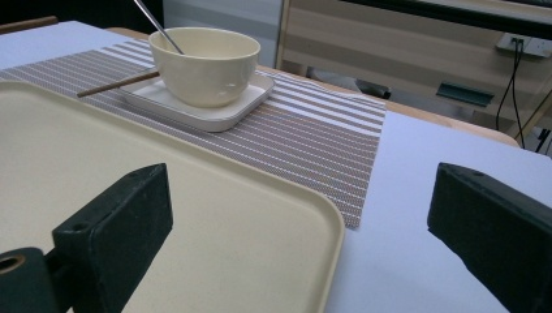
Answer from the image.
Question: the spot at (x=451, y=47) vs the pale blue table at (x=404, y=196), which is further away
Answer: the spot at (x=451, y=47)

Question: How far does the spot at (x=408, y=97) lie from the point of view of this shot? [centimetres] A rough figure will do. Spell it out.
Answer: one hundred forty centimetres

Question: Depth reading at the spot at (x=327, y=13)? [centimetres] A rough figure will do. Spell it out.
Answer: one hundred thirty centimetres

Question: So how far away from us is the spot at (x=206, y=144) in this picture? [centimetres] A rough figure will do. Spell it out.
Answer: twenty-seven centimetres

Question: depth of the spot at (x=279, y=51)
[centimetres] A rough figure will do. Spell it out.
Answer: one hundred forty-seven centimetres

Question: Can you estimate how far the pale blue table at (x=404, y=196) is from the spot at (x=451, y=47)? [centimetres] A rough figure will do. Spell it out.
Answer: one hundred twenty-one centimetres

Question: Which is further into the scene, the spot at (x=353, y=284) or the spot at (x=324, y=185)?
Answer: the spot at (x=324, y=185)

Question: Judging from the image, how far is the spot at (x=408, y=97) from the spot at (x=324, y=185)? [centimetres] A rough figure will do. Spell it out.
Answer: one hundred thirty-five centimetres

